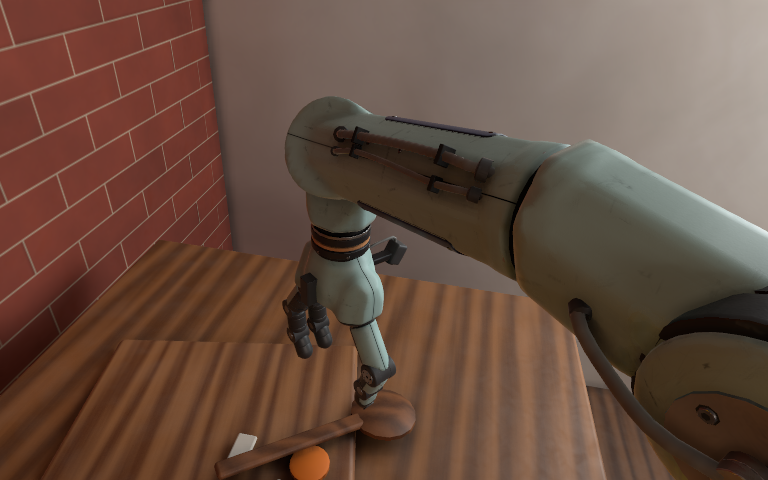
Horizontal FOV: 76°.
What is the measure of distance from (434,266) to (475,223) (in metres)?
1.52

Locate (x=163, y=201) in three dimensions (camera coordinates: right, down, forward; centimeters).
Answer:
(-60.9, -10.6, 136.0)

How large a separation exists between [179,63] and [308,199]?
1094 mm

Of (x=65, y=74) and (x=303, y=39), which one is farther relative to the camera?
(x=303, y=39)

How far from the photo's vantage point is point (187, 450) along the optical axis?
0.63 meters

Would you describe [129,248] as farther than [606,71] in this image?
No

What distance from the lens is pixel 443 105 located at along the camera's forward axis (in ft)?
4.77

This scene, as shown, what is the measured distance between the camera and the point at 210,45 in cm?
147.4

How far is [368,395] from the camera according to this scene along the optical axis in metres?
0.54

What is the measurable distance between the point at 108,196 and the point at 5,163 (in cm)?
28.0

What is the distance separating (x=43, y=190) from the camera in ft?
3.10

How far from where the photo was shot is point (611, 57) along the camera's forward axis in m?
1.31

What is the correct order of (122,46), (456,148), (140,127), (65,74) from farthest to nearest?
(140,127), (122,46), (65,74), (456,148)

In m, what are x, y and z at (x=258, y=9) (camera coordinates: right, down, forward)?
(-0.356, -0.653, 1.395)

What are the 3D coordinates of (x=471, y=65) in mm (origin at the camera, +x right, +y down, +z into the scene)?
(245, -490, 1381)

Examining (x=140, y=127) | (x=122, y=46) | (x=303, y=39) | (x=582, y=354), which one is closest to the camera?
(x=122, y=46)

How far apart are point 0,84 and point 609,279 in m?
1.00

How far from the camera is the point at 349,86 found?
4.825 ft

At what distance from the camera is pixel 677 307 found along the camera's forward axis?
181 millimetres

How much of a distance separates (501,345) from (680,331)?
27.61 inches

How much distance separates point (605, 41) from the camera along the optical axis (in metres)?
1.29

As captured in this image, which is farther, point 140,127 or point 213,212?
point 213,212

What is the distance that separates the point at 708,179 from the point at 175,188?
1.55 m
